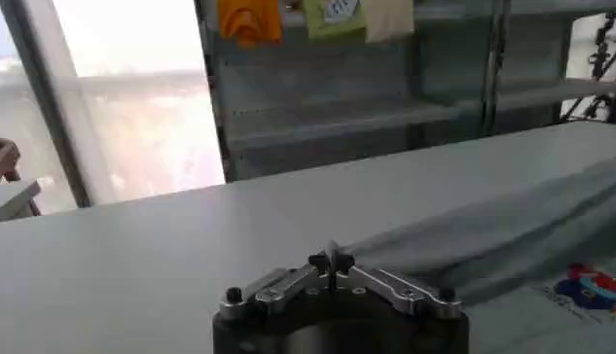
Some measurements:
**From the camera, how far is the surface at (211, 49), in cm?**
85.2 cm.

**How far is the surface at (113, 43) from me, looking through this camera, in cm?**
136.6 cm.

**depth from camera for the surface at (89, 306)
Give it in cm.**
28.4 cm.

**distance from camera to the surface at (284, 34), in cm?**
133.1 cm.

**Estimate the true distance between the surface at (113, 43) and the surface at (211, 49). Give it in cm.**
80.3 cm.

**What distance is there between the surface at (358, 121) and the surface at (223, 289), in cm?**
94.8 cm.

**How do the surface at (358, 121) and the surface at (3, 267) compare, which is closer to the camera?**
The surface at (3, 267).

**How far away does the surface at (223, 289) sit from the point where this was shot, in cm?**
29.2 cm.

